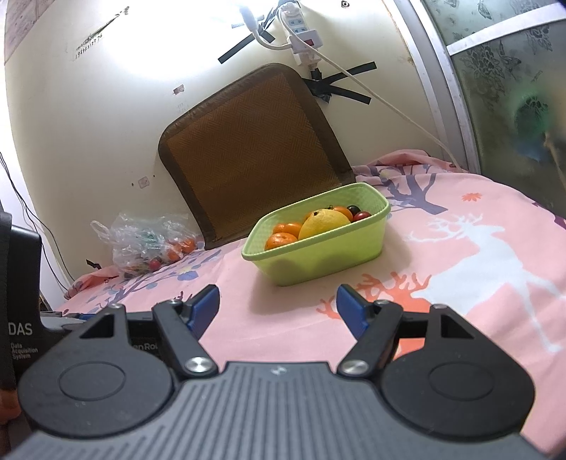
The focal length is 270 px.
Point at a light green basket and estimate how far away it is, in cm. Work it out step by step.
Location: (328, 258)
Edge pixels: (247, 260), (390, 212)
Size in pixels = sqrt((390 - 247)^2 + (260 - 212)^2) = 151 px
Physical size: about 15.5 cm
Distance from the camera = focal length * physical size / size in pixels = 270 * 15.5 / 151 = 27.7 cm
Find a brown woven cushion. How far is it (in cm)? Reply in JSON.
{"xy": [247, 149], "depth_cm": 57.2}
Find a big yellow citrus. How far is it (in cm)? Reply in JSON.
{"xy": [324, 220], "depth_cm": 28.0}
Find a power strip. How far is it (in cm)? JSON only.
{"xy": [301, 30], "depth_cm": 45.2}
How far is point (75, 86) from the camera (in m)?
0.556
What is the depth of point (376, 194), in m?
0.307
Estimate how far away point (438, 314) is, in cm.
7.8
